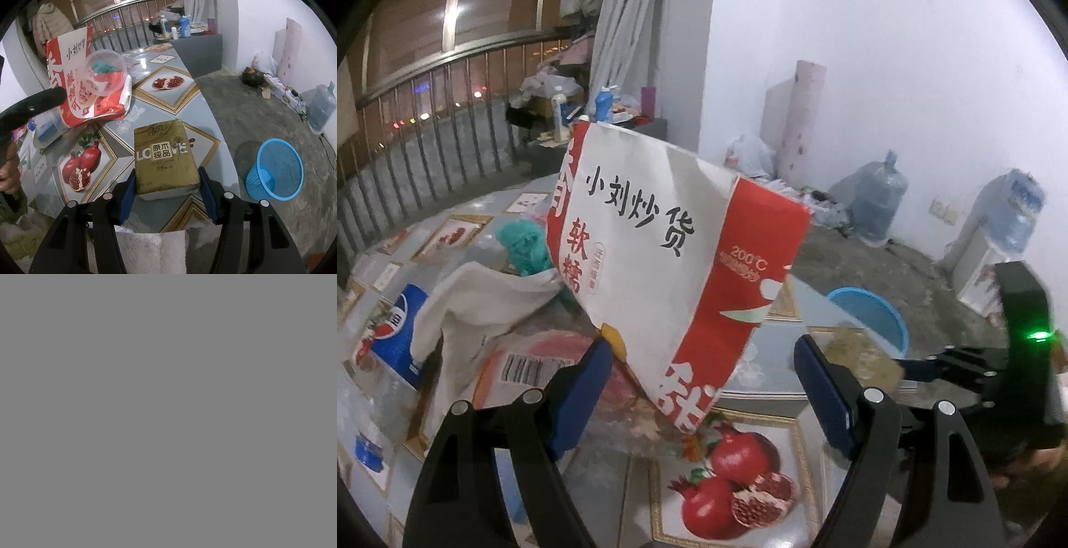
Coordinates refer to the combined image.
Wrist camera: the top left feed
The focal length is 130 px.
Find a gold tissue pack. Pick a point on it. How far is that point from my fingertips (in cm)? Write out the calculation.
Where the fingertips would meet: pixel (168, 175), depth ≈ 12.9 cm
Gold tissue pack: pixel (164, 156), depth ≈ 11.0 cm
Forward = object depth - fingertip depth = 11.0 - 12.9 = -1.9 cm
Right of the fingertips ≈ -0.3 cm
Down from the fingertips ≈ -2.2 cm
Distance = √(forward² + right² + down²) = √((-1.9)² + (-0.3)² + (-2.2)²) = 2.9 cm
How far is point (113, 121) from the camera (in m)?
0.194
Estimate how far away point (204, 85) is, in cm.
99.6
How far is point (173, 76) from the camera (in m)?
0.247
